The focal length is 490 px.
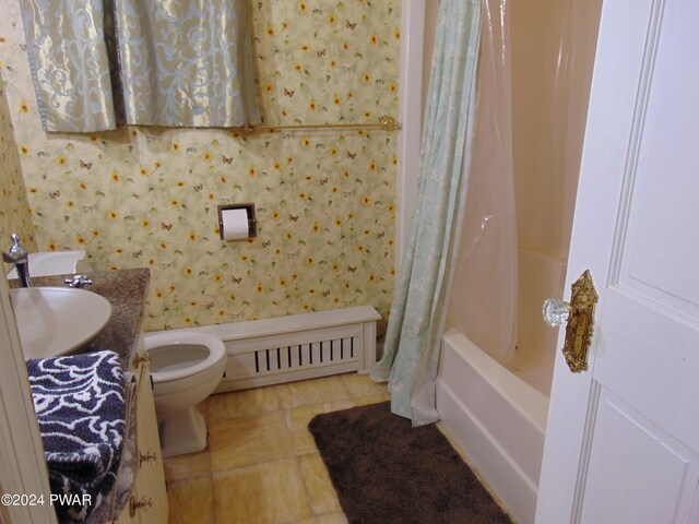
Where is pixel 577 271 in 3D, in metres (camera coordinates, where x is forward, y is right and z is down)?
(0.88, 0.41, 0.02)

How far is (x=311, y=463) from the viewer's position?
1961mm

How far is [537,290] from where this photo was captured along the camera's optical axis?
96.0 inches

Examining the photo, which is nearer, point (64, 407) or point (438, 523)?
point (64, 407)

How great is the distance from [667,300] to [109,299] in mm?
1305

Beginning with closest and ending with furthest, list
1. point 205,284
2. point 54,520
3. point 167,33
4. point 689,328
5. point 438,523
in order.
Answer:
1. point 54,520
2. point 689,328
3. point 438,523
4. point 167,33
5. point 205,284

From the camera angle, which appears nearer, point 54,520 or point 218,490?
point 54,520

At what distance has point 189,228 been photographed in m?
2.26

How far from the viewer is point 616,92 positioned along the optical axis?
0.76 m

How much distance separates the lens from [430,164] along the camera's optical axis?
6.70 feet

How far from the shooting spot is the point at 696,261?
65 centimetres

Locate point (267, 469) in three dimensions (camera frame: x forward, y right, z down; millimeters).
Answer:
(1930, -323, 815)

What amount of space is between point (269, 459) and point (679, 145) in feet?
5.91

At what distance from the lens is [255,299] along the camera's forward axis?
2.46m

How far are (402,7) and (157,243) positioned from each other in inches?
61.1

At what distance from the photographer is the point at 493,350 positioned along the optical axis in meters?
2.17

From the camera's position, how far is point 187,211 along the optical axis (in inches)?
88.4

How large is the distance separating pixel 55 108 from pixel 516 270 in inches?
77.0

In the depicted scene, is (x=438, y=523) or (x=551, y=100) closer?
(x=438, y=523)

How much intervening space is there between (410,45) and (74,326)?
5.95 feet

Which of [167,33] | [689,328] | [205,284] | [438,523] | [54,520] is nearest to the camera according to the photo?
[54,520]

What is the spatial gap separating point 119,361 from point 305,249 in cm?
159

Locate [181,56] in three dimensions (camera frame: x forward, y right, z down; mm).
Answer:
(2008, -683, -839)
